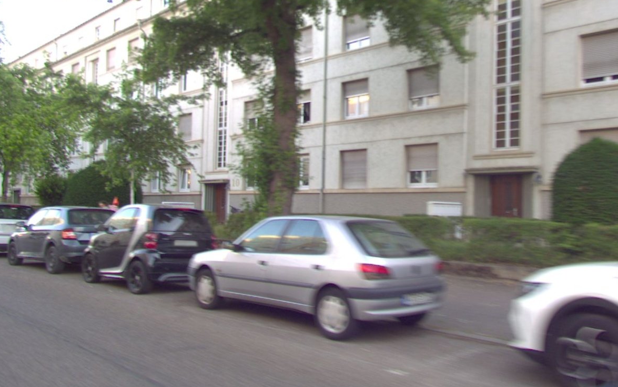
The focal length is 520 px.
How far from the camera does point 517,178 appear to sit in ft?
59.1

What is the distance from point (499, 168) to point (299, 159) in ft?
25.6

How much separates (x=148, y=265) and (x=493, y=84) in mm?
14378

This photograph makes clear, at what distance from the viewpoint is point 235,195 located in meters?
28.8

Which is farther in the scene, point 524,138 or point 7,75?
point 7,75

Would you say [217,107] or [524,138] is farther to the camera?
[217,107]

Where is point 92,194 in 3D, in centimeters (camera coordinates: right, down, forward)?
(-1128, 6, 2850)

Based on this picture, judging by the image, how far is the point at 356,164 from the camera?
23.0m

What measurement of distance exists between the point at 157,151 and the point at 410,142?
9.84 metres

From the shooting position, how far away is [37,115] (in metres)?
29.2

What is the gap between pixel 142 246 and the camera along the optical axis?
29.9ft

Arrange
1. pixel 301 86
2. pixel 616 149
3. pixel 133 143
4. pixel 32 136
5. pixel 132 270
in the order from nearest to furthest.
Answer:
pixel 132 270 < pixel 616 149 < pixel 301 86 < pixel 133 143 < pixel 32 136

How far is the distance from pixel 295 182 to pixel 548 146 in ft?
28.8

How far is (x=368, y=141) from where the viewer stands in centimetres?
2228

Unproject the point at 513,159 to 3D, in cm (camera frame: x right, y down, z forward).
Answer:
(710, -115, 1767)

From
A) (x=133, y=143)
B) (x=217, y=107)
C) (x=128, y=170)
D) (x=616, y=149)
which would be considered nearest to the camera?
(x=616, y=149)

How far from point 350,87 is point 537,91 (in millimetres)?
8670

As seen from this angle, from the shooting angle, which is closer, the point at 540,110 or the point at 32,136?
the point at 540,110

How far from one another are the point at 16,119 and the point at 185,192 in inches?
377

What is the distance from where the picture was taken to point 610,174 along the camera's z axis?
32.8 feet

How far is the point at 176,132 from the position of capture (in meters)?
19.4

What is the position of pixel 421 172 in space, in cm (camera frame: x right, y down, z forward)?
(459, -80, 2105)

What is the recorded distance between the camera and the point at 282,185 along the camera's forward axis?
1380cm
